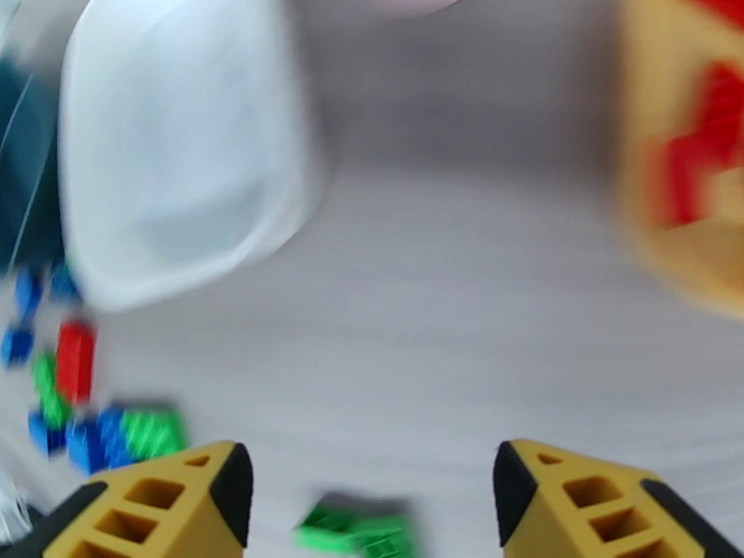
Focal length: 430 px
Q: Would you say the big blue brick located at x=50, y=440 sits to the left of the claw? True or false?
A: true
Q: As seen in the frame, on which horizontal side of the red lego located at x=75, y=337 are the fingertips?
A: right
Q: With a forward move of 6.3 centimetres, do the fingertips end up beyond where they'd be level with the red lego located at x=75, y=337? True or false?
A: false
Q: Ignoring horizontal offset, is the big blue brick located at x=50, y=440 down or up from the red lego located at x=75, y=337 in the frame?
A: down
